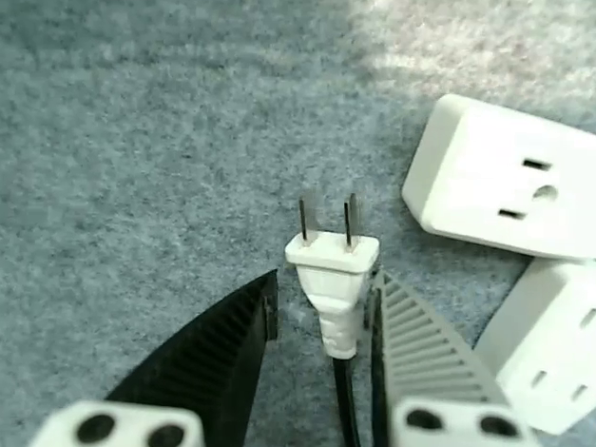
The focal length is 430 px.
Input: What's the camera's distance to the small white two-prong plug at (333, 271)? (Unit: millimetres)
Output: 124
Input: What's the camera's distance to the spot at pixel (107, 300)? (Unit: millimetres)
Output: 151
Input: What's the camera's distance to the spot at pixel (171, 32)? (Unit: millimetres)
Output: 117
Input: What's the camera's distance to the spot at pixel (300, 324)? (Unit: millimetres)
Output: 147
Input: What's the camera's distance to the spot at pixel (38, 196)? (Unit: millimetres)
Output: 138
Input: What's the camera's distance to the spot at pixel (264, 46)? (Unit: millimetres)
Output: 116
